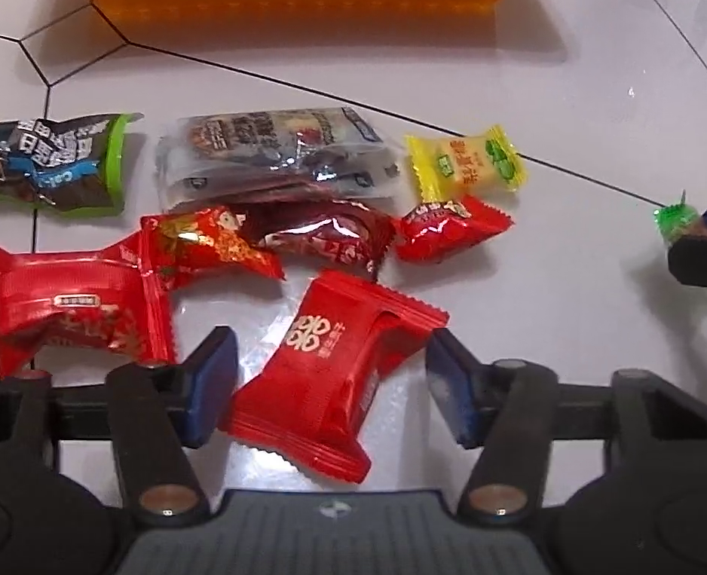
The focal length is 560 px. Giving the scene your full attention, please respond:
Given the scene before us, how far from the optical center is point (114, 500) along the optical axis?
0.161 meters

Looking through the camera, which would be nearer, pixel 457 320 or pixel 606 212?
pixel 457 320

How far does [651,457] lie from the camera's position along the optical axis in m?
0.068

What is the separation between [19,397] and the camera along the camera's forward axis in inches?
3.38

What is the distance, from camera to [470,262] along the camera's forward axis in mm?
215

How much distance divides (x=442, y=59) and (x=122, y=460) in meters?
0.244

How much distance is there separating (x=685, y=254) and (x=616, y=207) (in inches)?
2.23

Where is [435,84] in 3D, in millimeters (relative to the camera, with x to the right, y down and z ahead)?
(39, -95, 251)

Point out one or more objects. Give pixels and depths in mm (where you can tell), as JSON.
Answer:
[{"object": "green-and-black nut packet", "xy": [17, 170], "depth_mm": 181}, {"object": "yellow candy", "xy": [462, 166], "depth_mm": 214}, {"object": "clear packet", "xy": [272, 154]}]

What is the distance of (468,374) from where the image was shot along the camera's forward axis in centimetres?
11.8

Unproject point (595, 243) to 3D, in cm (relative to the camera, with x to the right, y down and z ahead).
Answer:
(10.4, -1.6, 22.6)

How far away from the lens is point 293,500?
0.065 m

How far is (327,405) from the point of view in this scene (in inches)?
6.02

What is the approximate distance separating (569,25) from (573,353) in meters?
0.201

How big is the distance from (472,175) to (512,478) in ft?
0.530

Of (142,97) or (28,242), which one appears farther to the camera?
(142,97)

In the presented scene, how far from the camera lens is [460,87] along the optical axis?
253 millimetres

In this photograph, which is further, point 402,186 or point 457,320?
point 402,186
